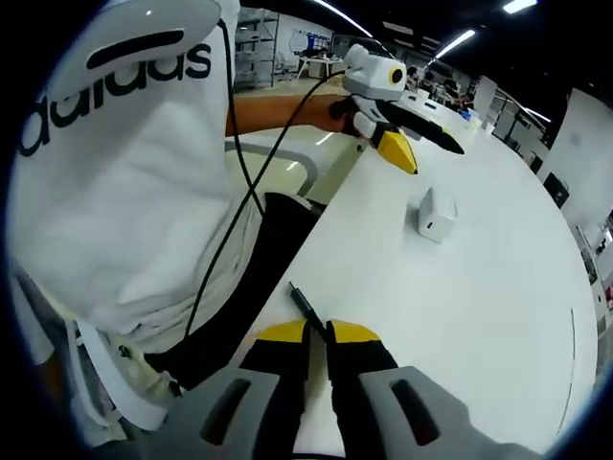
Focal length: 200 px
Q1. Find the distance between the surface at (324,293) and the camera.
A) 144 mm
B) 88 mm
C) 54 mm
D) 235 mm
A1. A) 144 mm

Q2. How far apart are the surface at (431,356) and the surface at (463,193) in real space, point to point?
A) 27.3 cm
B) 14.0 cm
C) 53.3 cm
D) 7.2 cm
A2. A) 27.3 cm

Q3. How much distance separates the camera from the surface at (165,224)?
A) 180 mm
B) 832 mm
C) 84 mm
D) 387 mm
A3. A) 180 mm

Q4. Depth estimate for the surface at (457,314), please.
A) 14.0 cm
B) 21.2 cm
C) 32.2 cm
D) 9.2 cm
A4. A) 14.0 cm

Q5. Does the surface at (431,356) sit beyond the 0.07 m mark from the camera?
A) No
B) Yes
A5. B) Yes

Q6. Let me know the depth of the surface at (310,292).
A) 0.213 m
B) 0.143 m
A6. B) 0.143 m

